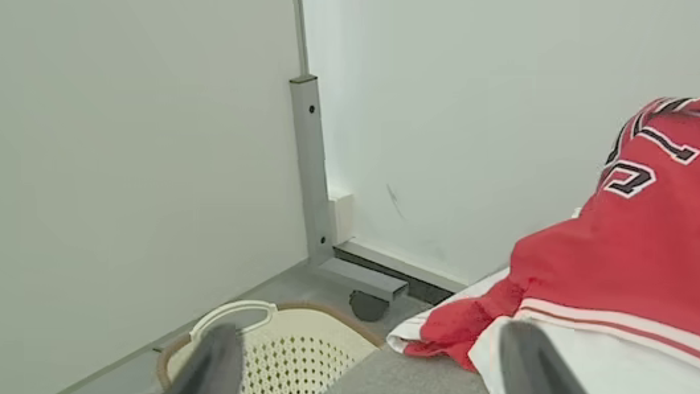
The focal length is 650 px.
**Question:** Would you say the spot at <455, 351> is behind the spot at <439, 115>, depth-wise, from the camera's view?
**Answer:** no

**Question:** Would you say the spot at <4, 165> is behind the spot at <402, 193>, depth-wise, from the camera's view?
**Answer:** no

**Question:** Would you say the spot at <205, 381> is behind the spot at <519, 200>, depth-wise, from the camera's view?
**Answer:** no

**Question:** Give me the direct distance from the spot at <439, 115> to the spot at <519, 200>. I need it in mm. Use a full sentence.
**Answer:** The distance from the spot at <439, 115> to the spot at <519, 200> is 174mm.

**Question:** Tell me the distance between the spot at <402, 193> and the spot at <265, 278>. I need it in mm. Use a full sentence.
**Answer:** The segment joining the spot at <402, 193> and the spot at <265, 278> has a length of 263mm.

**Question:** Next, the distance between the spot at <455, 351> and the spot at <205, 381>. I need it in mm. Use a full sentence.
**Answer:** The straight-line distance between the spot at <455, 351> and the spot at <205, 381> is 305mm.

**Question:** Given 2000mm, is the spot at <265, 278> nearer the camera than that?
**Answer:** yes

